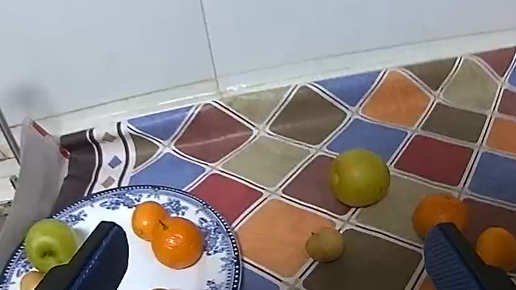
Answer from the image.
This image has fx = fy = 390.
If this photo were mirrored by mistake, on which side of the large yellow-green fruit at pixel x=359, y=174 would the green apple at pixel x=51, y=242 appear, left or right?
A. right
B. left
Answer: A.
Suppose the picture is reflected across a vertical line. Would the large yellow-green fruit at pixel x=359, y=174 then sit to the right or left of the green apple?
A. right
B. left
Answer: B.
